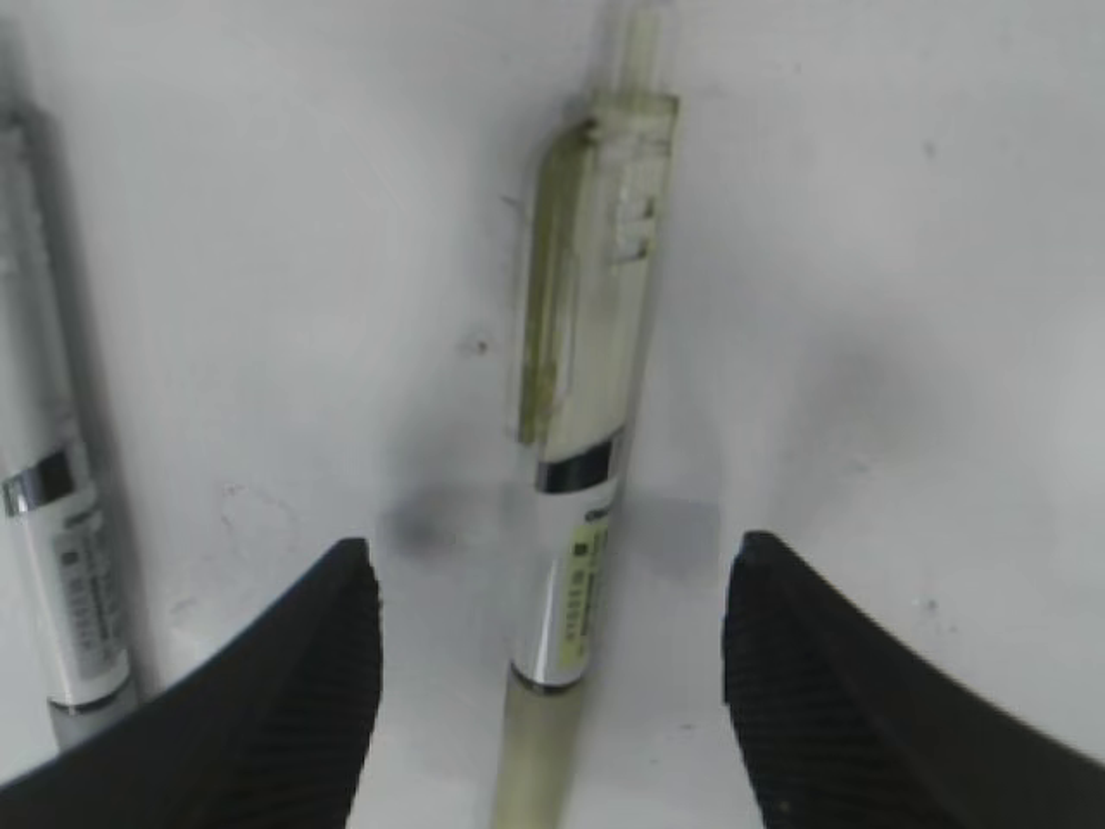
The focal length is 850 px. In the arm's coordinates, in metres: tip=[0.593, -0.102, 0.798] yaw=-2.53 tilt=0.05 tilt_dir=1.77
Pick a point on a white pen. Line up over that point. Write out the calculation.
White pen: pixel (605, 171)
Spot straight below the gripper: (547, 559)
Offset right in the image ≈ 0.006 m
Offset up in the image ≈ 0.054 m
Image right, in the arm's axes = (cos(yaw), sin(yaw)) = (cos(-2.53), sin(-2.53)) = (-0.819, -0.574)
Image up, in the arm's axes = (-sin(yaw), cos(yaw)) = (0.574, -0.819)
Move = offset right × image right + offset up × image up = 0.006 × (-0.819, -0.574) + 0.054 × (0.574, -0.819) = (0.026, -0.048) m
New position = tip + move = (0.593, -0.102) + (0.026, -0.048) = (0.619, -0.150) m
Length of the move = √(0.026² + (-0.048)²) = 0.055 m
Lined up to begin with (within 0.02 m)? 0.055 ≥ 0.02, so no
